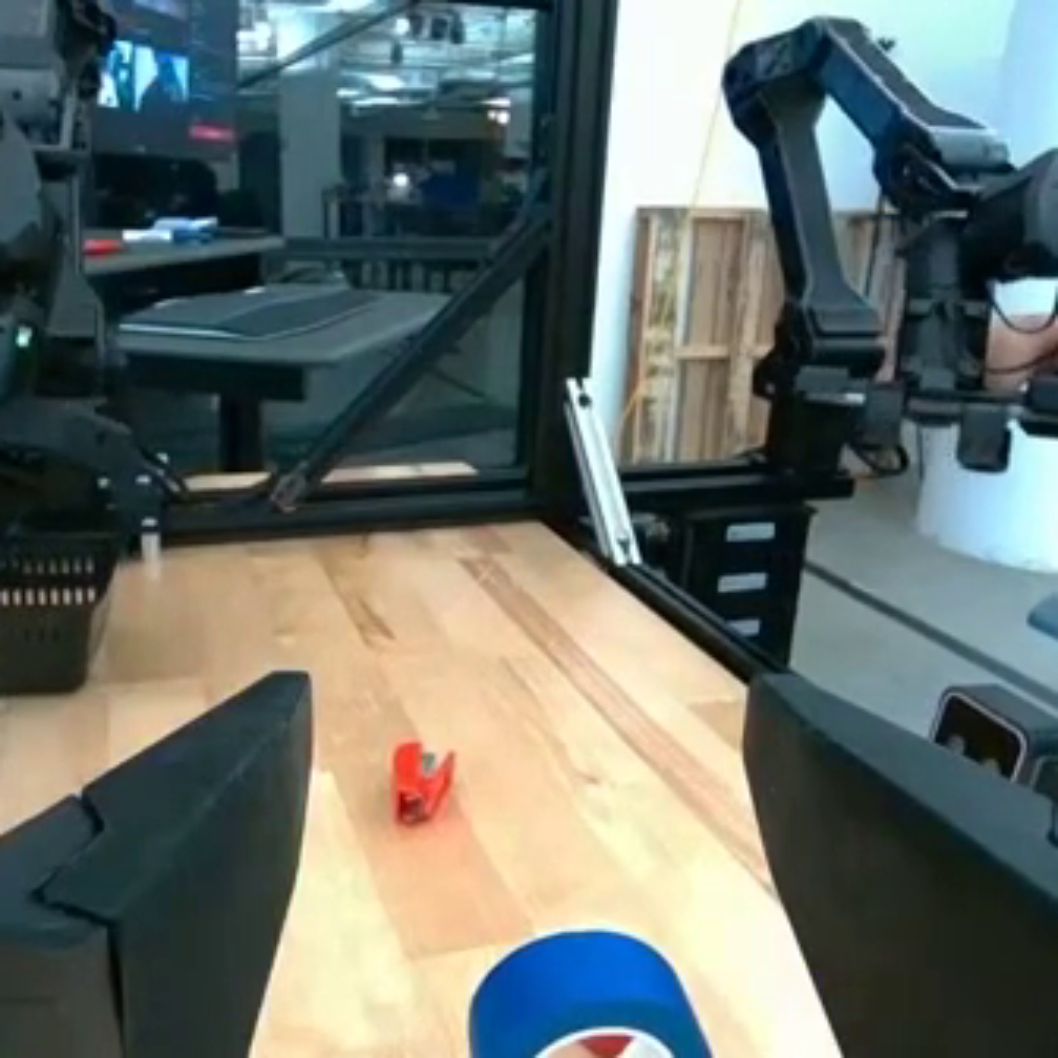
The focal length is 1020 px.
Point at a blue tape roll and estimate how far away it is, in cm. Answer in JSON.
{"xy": [587, 984], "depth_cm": 26.4}
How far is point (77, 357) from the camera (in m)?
0.514
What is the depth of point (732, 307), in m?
3.587
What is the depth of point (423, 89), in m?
3.515
